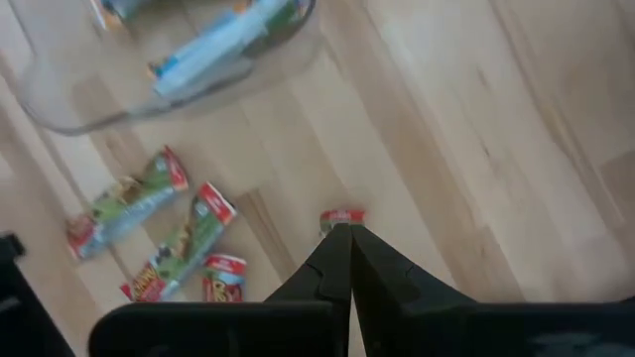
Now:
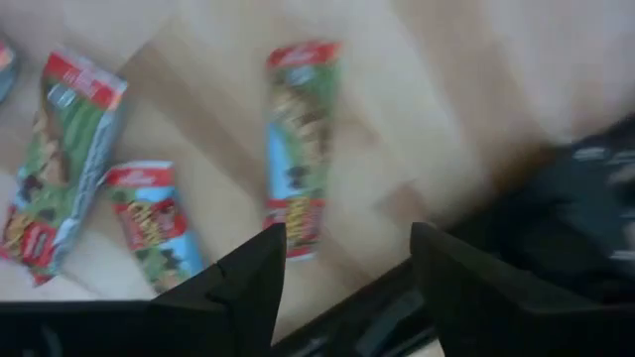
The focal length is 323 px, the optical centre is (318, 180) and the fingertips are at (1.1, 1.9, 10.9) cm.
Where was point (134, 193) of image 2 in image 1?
[218, 275]
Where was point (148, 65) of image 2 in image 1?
[251, 202]
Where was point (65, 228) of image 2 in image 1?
[171, 286]
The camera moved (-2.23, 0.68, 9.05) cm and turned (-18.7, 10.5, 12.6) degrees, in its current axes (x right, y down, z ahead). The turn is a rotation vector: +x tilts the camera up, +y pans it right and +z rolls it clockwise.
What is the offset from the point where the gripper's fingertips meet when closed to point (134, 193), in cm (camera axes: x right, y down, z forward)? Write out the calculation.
Same point in image 1: (218, 275)
Lens distortion: small
Corrected for the turn = (218, 275) rotated by (18.7, -10.5, -12.6) degrees = (169, 197)
Parallax in x = 169 − 134 = 35 px
Pixels from centre = 169 − 318 = -149 px
Depth = (focal length × move right − pixels from centre × move ahead) ÷ parallax = (323 × (-2.23) − (-149) × 9.05) ÷ 35 = (-720.29 − (-1348.45)) ÷ 35 = 628.16 ÷ 35 = 17.9 cm
Right of the camera ≈ -10.3 cm
Down from the camera ≈ 0.8 cm
From the fingertips = (right, down, depth) − fingertips = (-10.3, 0.8, 17.9) − (1.1, 1.9, 10.9) = (-11.4, -1.1, 7.0) cm
Would closing now pinch that exact spot? no
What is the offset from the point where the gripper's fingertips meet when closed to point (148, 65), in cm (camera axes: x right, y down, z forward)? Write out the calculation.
Same point in image 1: (251, 202)
Lens distortion: small
Corrected for the turn = (251, 202) rotated by (18.7, -10.5, -12.6) degrees = (178, 116)
Parallax in y = 116 − 65 = 51 px
Pixels from centre = 116 − 180 = -64 px
Depth = (focal length × move down − pixels from centre × move ahead) ÷ parallax = (323 × 0.68 − (-64) × 9.05) ÷ 51 = (219.64 − (-579.2)) ÷ 51 = 798.84 ÷ 51 = 15.7 cm
Right of the camera = (x − centre x) × depth ÷ focal length = (148 − 318) × 15.7 ÷ 323 = -8.3 cm
Down from the camera = (y − centre y) × depth ÷ focal length = (65 − 180) × 15.7 ÷ 323 = -5.6 cm
From the fingertips = (right, down, depth) − fingertips = (-8.3, -5.6, 15.7) − (1.1, 1.9, 10.9) = (-9.4, -7.5, 4.8) cm
Would closing now pinch that exact spot? no
